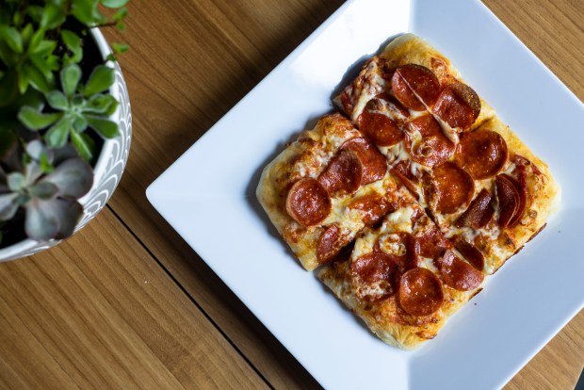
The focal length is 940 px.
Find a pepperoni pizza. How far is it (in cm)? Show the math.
Pixel: (407, 192)
Endpoints: (373, 331), (444, 56)
Size in the image = √((444 - 373)² + (331 - 56)²) = 284 px
Actual size ≈ 18.9 cm
Distance = focal length · actual size / size in the image = 940 · 18.9 / 284 = 62.6 cm
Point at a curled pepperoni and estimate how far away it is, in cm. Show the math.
Pixel: (506, 199)
Endpoints: (505, 175), (508, 225)
Size in the image = √((508 - 505)² + (225 - 175)²) = 50 px
Actual size ≈ 3.3 cm
Distance = focal length · actual size / size in the image = 940 · 3.3 / 50 = 62.0 cm
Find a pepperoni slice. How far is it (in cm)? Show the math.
Pixel: (482, 154)
Endpoints: (456, 151), (508, 155)
Size in the image = √((508 - 456)² + (155 - 151)²) = 52 px
Actual size ≈ 3.5 cm
Distance = focal length · actual size / size in the image = 940 · 3.5 / 52 = 63.3 cm
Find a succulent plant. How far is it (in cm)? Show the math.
Pixel: (75, 110)
Endpoints: (44, 134), (113, 81)
Size in the image = √((113 - 44)² + (134 - 81)²) = 87 px
Actual size ≈ 4.3 cm
Distance = focal length · actual size / size in the image = 940 · 4.3 / 87 = 46.5 cm
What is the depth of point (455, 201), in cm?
63.1
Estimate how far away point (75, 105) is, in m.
0.462
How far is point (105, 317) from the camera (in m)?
0.645
